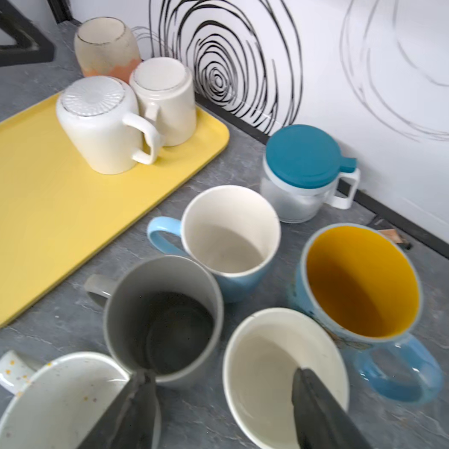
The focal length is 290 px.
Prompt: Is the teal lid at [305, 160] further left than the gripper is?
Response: No.

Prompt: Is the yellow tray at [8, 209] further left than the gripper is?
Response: Yes.

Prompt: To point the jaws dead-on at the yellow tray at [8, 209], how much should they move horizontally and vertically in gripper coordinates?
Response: 10.5 inches left, then 2.5 inches down.

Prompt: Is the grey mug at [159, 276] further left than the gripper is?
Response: Yes.

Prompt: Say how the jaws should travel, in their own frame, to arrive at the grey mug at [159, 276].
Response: 1.9 inches left, then 2.2 inches down, then 5.1 inches forward.

